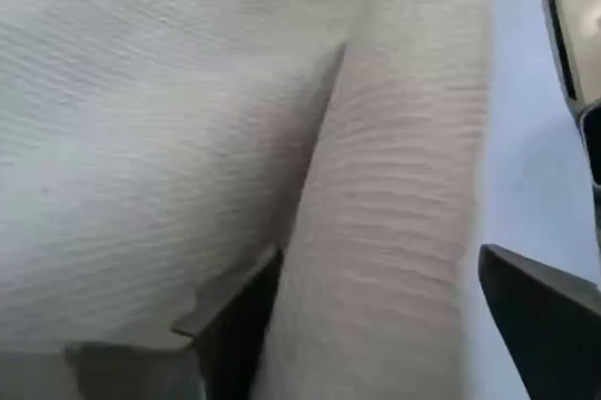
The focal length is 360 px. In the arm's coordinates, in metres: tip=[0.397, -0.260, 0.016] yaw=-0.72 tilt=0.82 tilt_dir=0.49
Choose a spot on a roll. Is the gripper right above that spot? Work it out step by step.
Roll: at (377, 222)
Where the gripper would land: (380, 266)
Offset right in the picture ~ -0.009 m
Offset up in the picture ~ 0.007 m
Picture right, in the arm's axes = (cos(yaw), sin(yaw)) = (cos(-0.72), sin(-0.72)) = (0.752, -0.659)
Picture up, in the arm's axes = (-sin(yaw), cos(yaw)) = (0.659, 0.752)
Move = offset right * picture right + offset up * picture up = -0.009 * (0.752, -0.659) + 0.007 * (0.659, 0.752) = (-0.002, 0.011) m
New position = tip + move = (0.397, -0.260) + (-0.002, 0.011) = (0.395, -0.249) m
Distance to move = sqrt((-0.002)**2 + 0.011**2) = 0.011 m
Lined up (within 0.02 m)? 0.011 < 0.02, so yes
